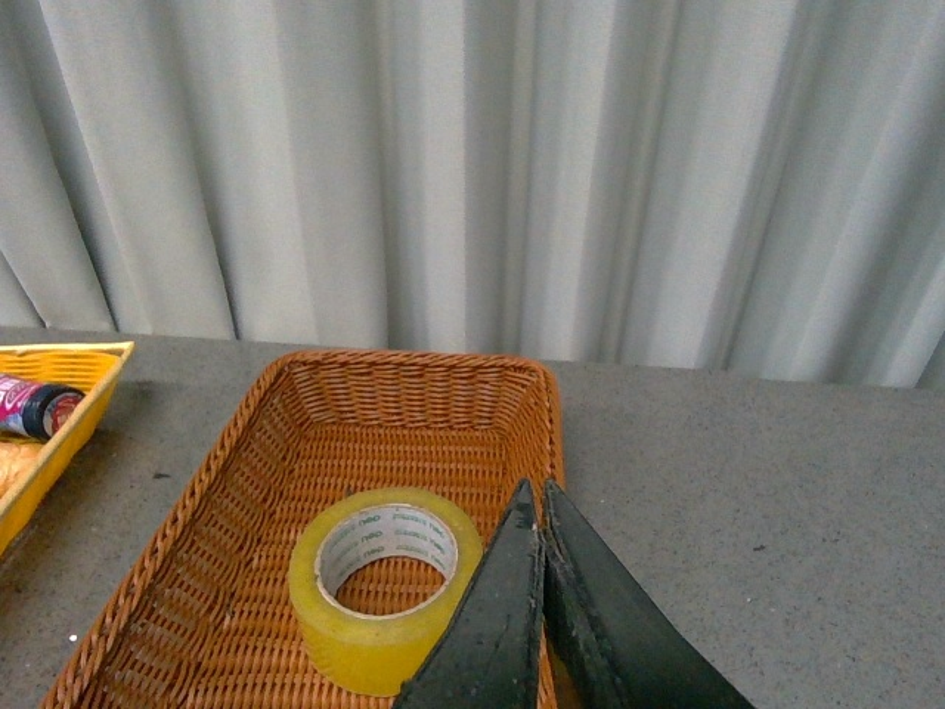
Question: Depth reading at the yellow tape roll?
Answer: 294 millimetres

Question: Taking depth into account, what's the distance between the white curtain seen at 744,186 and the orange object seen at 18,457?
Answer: 638 millimetres

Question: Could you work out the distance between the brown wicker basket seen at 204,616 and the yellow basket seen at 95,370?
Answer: 294 millimetres

